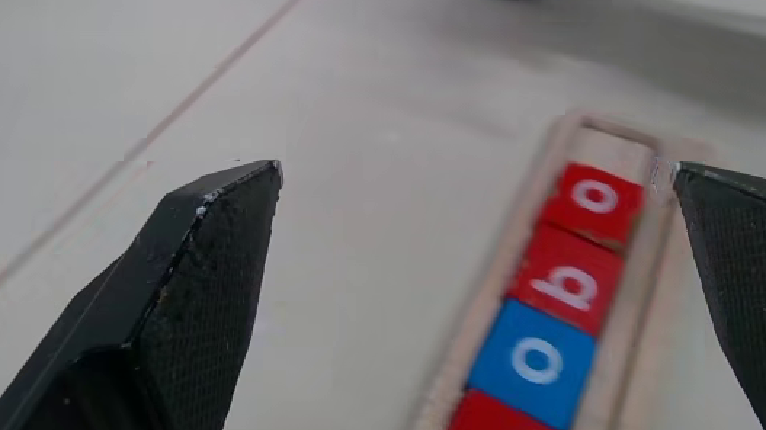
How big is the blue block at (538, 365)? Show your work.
Actual size ≈ 3.1 cm
Opposite edges: (487, 340), (584, 388)
Size in the image = √((584 - 487)² + (388 - 340)²) = 108 px
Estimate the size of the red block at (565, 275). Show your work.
Actual size ≈ 3.1 cm
Opposite edges: (525, 257), (612, 298)
Size in the image = √((612 - 525)² + (298 - 257)²) = 96 px
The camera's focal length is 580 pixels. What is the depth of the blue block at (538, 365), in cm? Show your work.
Distance = focal length × actual size / size in the image = 580 × 3.1 / 108 = 16.6 cm
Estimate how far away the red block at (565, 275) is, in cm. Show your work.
Distance = focal length × actual size / size in the image = 580 × 3.1 / 96 = 18.7 cm
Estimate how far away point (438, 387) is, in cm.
17.2
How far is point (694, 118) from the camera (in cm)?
24.2
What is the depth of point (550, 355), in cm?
17.3
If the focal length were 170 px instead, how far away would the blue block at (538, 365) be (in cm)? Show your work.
Distance = focal length × actual size / size in the image = 170 × 3.1 / 108 = 4.9 cm
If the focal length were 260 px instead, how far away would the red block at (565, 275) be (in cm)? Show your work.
Distance = focal length × actual size / size in the image = 260 × 3.1 / 96 = 8.4 cm
